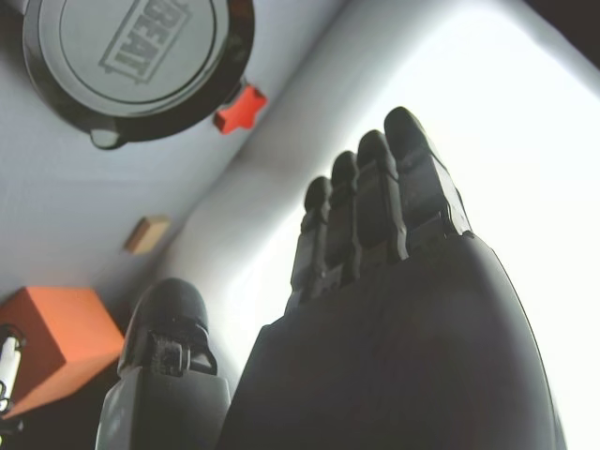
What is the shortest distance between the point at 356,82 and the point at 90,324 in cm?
40.0

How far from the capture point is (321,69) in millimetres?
319

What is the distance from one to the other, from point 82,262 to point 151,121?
0.653 ft

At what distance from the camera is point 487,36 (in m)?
0.28

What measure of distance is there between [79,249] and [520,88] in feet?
1.53

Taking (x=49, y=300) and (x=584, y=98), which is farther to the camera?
(x=49, y=300)

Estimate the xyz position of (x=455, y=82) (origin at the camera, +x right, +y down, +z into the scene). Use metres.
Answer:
(0.135, -0.148, 0.297)

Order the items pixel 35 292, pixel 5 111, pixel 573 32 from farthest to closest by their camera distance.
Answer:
pixel 35 292 > pixel 573 32 > pixel 5 111

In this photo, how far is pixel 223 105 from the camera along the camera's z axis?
26.8 cm

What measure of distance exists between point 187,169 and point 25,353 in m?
0.24

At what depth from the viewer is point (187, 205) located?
1.262ft

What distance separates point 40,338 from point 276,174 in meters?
0.29

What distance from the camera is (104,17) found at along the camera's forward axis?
0.17 m

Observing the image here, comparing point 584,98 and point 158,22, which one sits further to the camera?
point 584,98

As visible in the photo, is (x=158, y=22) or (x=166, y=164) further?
(x=166, y=164)

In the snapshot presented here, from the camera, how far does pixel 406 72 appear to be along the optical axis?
11.94 inches

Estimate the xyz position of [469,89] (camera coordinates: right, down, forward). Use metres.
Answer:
(0.148, -0.141, 0.296)

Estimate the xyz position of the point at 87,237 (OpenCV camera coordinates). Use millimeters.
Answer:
(-235, 4, 309)

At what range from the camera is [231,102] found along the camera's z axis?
0.884 feet

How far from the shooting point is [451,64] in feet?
0.96

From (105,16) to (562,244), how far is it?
0.42 meters

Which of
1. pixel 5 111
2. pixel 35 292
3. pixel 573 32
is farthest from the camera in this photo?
pixel 35 292

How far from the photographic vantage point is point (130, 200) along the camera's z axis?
310mm
